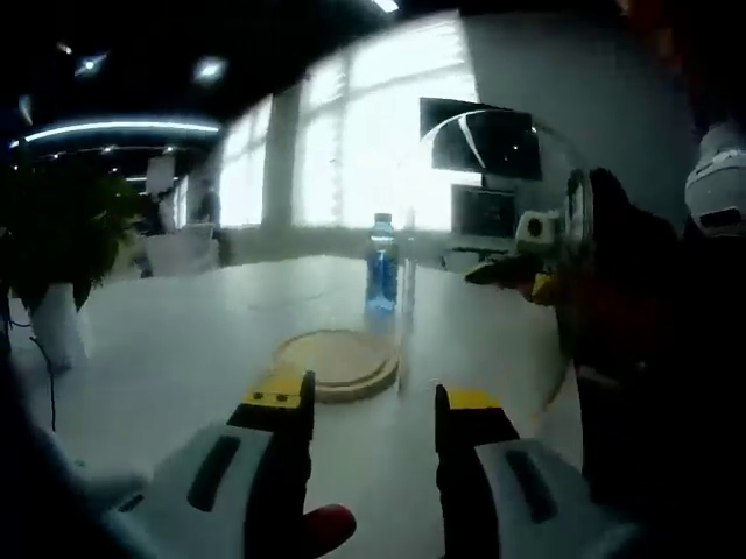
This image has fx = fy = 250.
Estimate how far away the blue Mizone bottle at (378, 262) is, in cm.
55.0
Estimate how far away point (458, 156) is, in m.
1.003
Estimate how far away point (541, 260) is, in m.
0.322
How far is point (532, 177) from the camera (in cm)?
98.4
